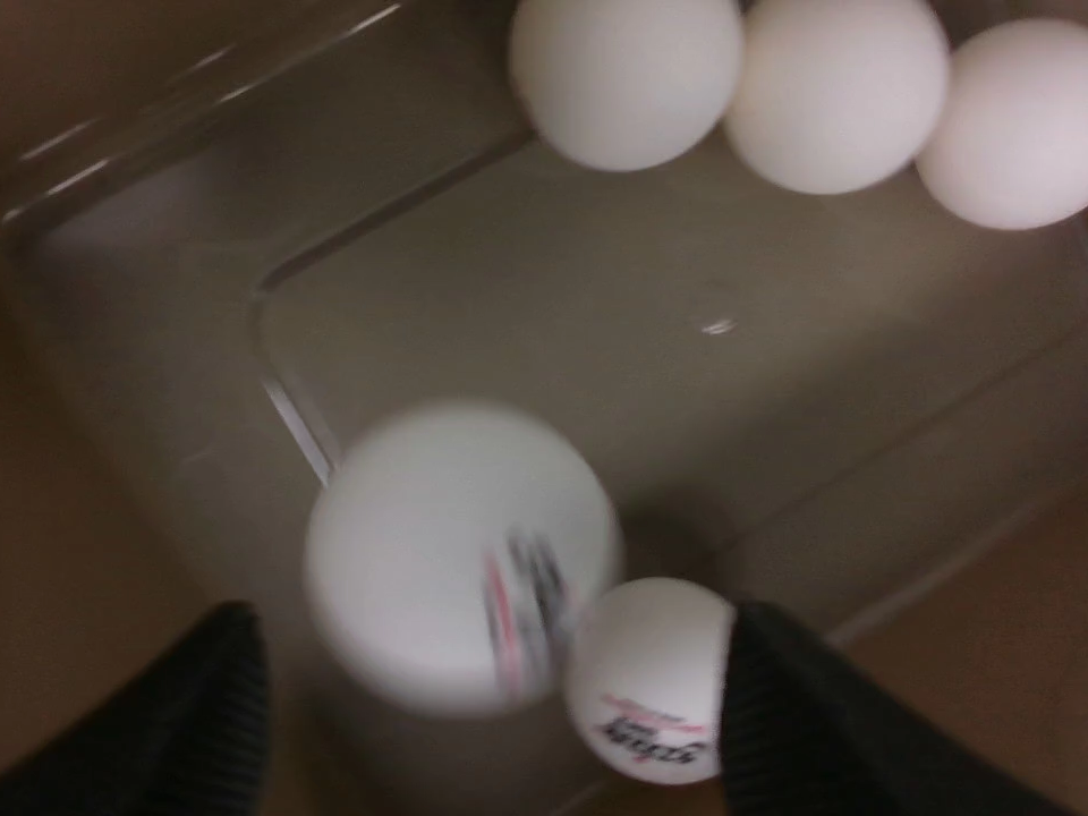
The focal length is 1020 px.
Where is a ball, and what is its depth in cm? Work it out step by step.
Location: (835, 105)
Edges: (736, 97), (945, 97)
Size in the image = 945 - 736 = 209 px
True size ≈ 3.8 cm
Distance from the camera = focal length × true size / size in the image = 1020 × 3.8 / 209 = 18.5 cm
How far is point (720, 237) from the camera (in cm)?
21.5
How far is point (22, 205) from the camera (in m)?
0.18
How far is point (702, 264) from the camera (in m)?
0.21
